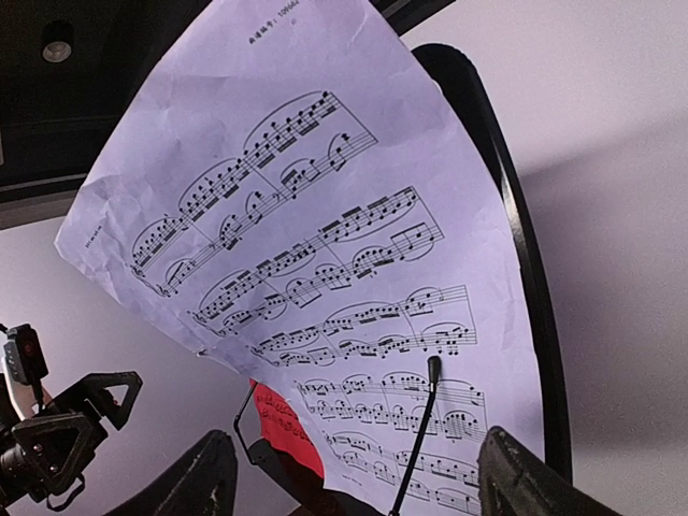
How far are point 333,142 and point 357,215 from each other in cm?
3.2

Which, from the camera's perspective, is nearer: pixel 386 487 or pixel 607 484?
pixel 386 487

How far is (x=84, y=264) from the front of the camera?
6.51 inches

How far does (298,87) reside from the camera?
108 millimetres

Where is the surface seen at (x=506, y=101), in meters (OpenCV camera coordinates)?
(0.226, -0.221, 0.458)

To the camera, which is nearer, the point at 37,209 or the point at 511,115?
the point at 511,115

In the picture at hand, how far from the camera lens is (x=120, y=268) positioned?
0.17 metres

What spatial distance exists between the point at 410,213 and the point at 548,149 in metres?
0.41

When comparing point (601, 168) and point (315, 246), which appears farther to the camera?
point (601, 168)

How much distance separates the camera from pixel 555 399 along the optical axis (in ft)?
0.37

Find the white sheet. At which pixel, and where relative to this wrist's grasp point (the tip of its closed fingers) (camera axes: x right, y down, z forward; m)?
(323, 269), offset (-0.014, -0.048, 0.073)

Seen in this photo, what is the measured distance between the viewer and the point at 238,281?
17.5 centimetres

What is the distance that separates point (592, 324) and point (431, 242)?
0.45 m

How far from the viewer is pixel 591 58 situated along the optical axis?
14.24 inches

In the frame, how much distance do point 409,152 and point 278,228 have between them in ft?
0.21

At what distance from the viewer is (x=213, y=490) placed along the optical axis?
3.06 inches

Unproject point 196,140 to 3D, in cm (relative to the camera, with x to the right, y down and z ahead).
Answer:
(-5.6, -4.2, 12.1)

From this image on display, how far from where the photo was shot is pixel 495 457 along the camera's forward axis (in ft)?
0.26
